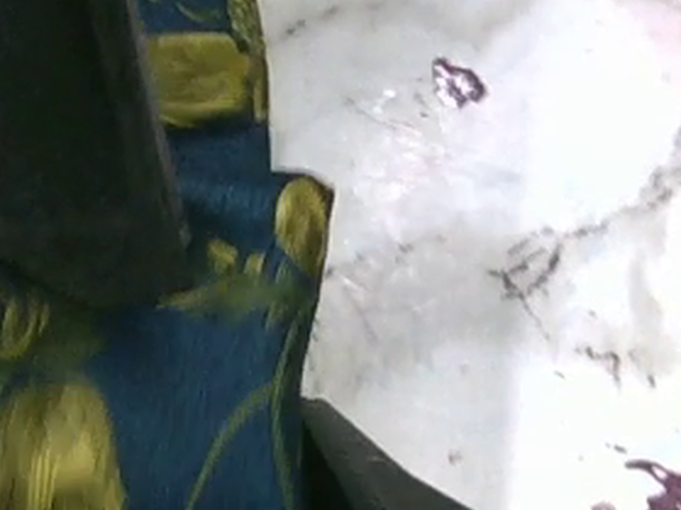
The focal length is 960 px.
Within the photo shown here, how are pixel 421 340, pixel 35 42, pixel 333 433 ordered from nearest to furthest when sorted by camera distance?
pixel 35 42, pixel 333 433, pixel 421 340

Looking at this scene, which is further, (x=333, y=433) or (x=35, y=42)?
(x=333, y=433)

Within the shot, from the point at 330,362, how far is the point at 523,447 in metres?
0.036

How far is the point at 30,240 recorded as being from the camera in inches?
4.12

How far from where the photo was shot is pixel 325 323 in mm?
160

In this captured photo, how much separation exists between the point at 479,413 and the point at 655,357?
0.033 meters

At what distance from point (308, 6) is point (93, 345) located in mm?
79

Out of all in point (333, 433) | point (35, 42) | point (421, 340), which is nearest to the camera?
point (35, 42)

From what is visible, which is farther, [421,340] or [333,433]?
[421,340]

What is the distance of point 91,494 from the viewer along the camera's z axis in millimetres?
104

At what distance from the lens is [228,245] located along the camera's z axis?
116 millimetres

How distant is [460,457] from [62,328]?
0.079 m

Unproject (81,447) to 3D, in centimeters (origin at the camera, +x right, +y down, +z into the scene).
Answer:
(-3.0, 2.2, 10.6)

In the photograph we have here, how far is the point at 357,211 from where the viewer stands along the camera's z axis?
0.536ft

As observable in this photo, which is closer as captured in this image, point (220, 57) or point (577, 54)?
point (220, 57)

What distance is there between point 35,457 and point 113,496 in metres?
0.010

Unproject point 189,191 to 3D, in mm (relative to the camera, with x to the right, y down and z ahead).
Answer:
(-19, -8, 118)

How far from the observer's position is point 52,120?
0.322ft

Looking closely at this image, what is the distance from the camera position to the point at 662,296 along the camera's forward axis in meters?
0.175

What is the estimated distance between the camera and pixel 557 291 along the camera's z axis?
17.0 centimetres

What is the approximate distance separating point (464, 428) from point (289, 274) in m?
0.060

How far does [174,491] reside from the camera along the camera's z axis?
0.106 metres

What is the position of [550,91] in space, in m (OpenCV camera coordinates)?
(0.035, -0.028, 0.174)
